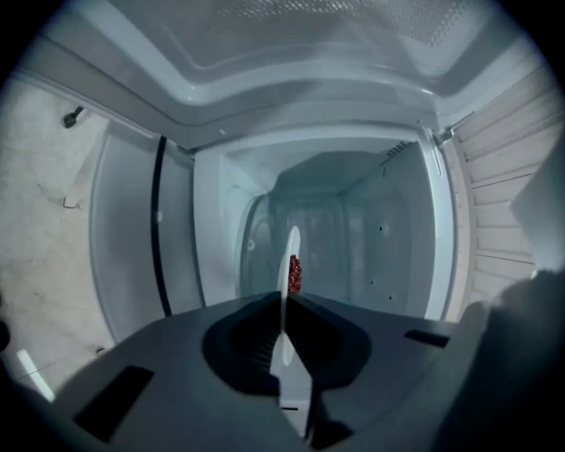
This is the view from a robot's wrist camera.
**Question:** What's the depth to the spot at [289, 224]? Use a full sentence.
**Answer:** Along the camera's viewing axis, the spot at [289, 224] is 35.4 cm out.

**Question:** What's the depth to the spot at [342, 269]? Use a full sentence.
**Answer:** Along the camera's viewing axis, the spot at [342, 269] is 33.8 cm out.

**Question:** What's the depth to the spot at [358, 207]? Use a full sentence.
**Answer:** Along the camera's viewing axis, the spot at [358, 207] is 24.6 cm out.

